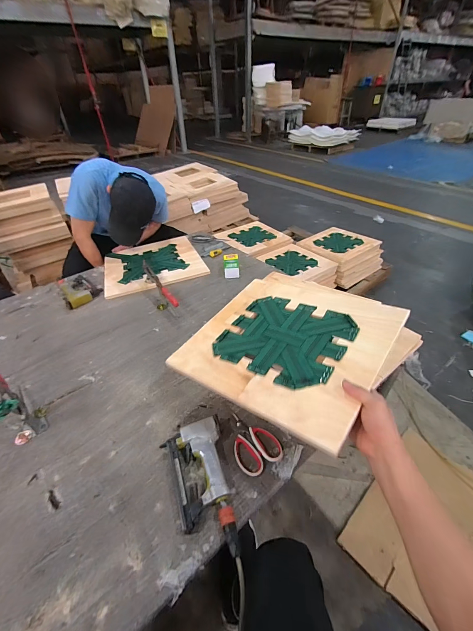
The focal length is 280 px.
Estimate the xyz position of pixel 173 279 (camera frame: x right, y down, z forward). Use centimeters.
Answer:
(-26.6, -14.9, 117.4)

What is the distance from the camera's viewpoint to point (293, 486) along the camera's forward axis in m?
1.03

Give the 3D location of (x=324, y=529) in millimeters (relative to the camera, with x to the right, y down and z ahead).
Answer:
(292, 712, 929)

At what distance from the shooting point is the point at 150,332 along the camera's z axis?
0.96m

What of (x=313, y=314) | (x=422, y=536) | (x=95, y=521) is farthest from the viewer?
(x=313, y=314)

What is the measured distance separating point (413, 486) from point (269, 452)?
29.2 cm

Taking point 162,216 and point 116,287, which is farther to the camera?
point 162,216

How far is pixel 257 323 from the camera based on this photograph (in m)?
0.71

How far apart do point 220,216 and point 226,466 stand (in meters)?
2.29

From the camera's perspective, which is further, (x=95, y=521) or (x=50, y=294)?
(x=50, y=294)

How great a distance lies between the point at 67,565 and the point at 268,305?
665 mm

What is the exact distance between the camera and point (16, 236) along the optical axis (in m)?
1.78

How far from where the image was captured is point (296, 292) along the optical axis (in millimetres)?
808

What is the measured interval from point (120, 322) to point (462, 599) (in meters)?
1.01

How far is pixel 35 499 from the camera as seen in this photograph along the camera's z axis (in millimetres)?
574

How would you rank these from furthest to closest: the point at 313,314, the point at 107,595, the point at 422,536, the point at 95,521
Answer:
the point at 313,314, the point at 95,521, the point at 107,595, the point at 422,536

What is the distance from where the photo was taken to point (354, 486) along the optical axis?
101.7 cm

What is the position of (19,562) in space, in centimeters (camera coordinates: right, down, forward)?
(-38.5, 43.8, 49.6)

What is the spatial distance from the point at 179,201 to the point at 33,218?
99.7cm

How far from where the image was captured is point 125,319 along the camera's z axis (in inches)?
39.86

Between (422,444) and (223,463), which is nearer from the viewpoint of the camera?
(223,463)

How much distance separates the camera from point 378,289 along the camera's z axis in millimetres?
1905

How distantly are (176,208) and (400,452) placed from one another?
2227 mm
